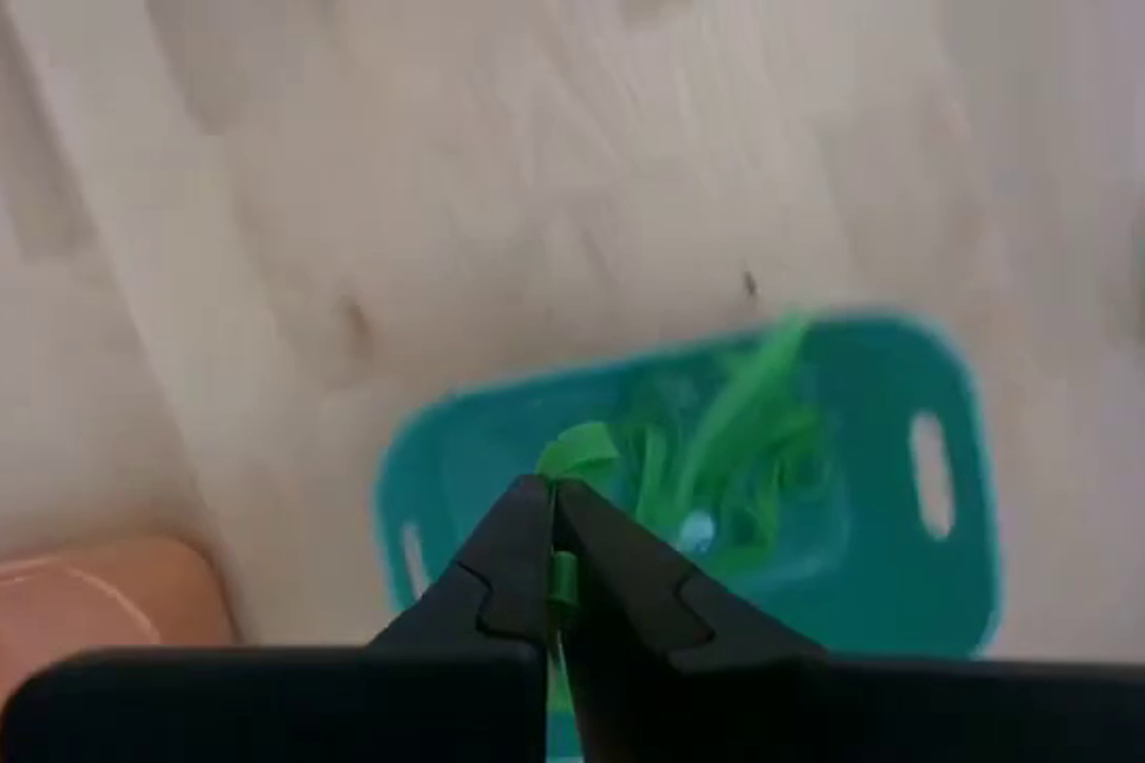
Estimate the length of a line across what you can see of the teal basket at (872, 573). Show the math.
Physical size ≈ 15.4 cm
Edges: (383, 459), (991, 489)
Apparent size = √((991 − 383)² + (489 − 459)²) = 609 px
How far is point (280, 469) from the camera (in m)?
0.238
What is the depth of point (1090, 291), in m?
0.225
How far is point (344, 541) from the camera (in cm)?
24.0
